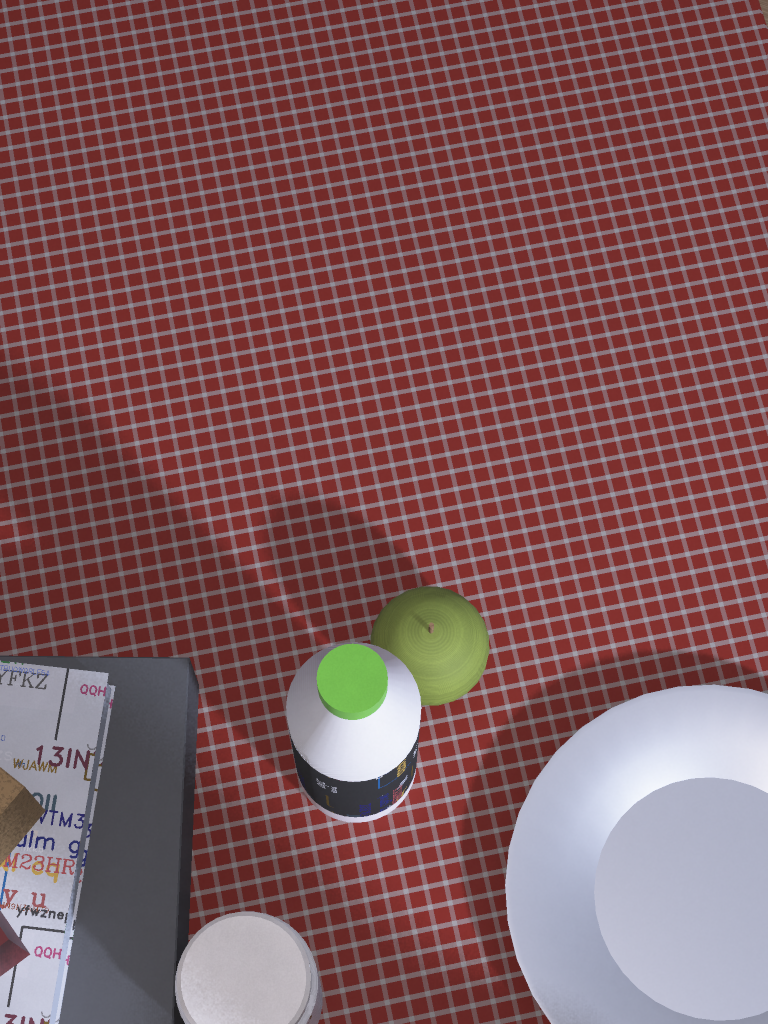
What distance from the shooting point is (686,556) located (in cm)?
101.6

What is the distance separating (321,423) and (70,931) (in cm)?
30.2

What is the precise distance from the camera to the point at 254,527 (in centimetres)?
102.1

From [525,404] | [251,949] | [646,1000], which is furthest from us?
[525,404]

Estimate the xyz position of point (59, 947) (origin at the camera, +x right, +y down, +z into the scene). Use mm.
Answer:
(-145, 195, 870)

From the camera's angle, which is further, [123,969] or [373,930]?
[373,930]

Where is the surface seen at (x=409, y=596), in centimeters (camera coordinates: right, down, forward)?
(1.3, 4.2, 96.0)

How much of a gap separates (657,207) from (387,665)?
363 mm

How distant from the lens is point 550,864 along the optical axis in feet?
3.120

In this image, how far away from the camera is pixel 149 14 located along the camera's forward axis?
3.690 feet

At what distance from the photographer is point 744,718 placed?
0.974 m

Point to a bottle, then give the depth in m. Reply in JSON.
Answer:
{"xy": [354, 730], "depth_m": 0.837}

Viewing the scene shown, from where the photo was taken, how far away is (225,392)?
104.6 centimetres

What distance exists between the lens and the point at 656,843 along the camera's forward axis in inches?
37.90

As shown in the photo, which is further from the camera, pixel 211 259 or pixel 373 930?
pixel 211 259

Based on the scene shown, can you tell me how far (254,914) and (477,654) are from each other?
0.582 feet

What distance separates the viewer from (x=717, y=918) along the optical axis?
3.118ft

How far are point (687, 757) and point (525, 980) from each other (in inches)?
5.38
